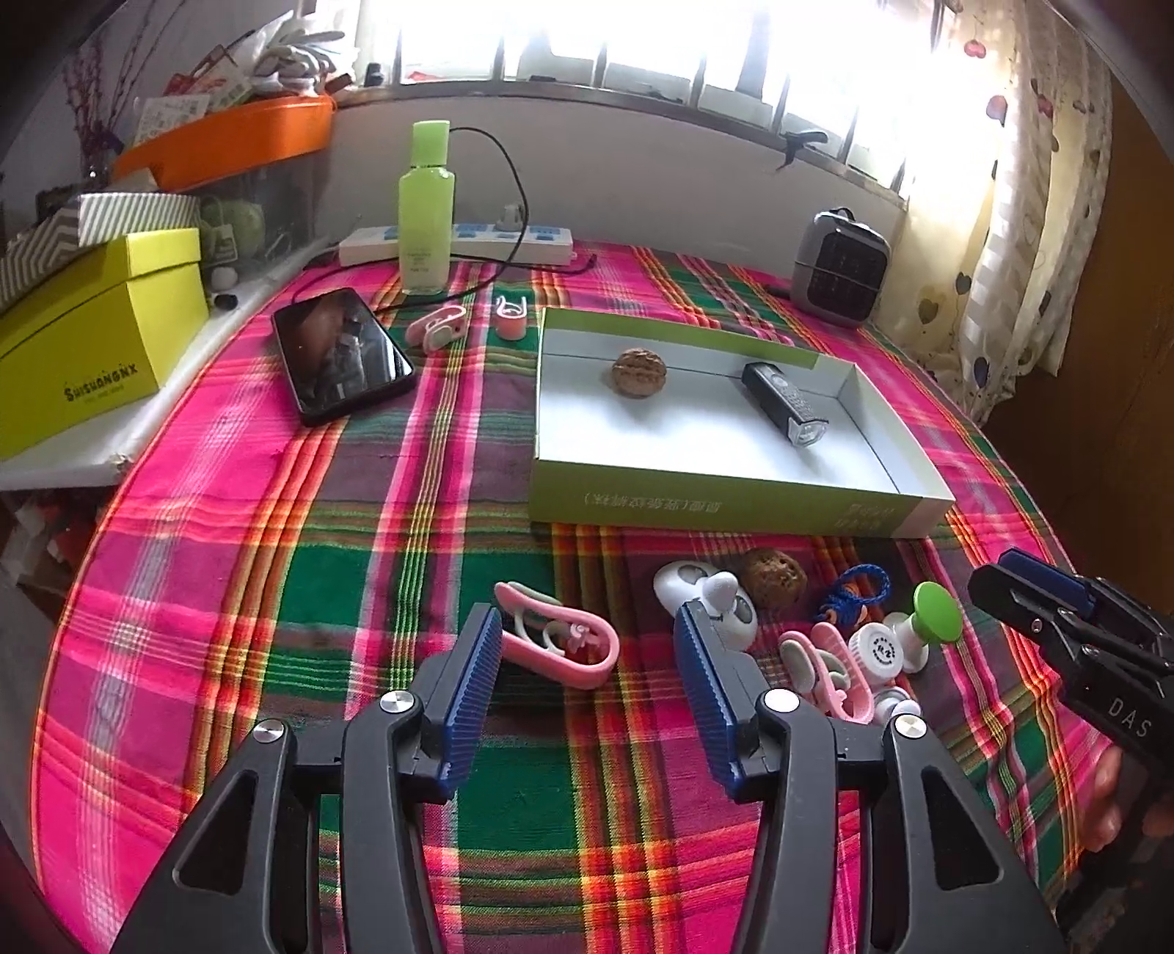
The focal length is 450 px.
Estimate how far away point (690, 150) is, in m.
0.491
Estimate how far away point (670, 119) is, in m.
0.455
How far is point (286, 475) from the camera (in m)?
0.188
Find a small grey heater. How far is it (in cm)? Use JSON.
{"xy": [841, 260], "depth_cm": 40.5}
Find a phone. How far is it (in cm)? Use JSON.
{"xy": [340, 359], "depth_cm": 24.2}
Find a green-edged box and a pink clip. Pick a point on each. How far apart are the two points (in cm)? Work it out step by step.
Green-edged box: pixel (695, 455), depth ≈ 23.8 cm
Pink clip: pixel (580, 630), depth ≈ 14.5 cm
Gap across the image ≈ 9.0 cm
Depth gap = 23.8 - 14.5 = 9.3 cm
Distance = √(gap across the image² + depth gap²) = √(9.0² + 9.3²) = 12.9 cm
